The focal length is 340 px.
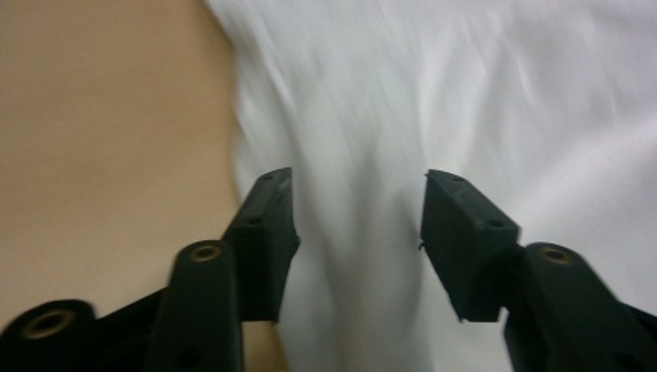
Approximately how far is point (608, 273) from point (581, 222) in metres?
0.03

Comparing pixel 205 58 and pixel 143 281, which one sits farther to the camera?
pixel 205 58

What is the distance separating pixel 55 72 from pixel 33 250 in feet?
0.39

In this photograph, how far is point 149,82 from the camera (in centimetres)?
20.4

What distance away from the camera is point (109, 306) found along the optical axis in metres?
0.14

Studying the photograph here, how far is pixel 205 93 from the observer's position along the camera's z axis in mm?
202

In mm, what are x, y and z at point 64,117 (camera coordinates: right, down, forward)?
(-148, -39, 186)

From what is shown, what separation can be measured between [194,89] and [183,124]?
0.091 ft

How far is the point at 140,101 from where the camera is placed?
7.71 inches

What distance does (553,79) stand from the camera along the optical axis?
0.22 m

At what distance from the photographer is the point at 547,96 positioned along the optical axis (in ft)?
0.69

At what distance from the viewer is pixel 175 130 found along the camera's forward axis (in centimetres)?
18.7

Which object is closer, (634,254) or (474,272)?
(474,272)

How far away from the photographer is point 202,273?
63 mm

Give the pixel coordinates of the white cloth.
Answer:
(465, 93)

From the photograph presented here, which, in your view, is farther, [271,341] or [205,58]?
[205,58]

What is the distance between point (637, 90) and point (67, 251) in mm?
337

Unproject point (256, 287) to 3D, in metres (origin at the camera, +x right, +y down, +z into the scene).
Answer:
(-0.016, 0.023, 0.076)
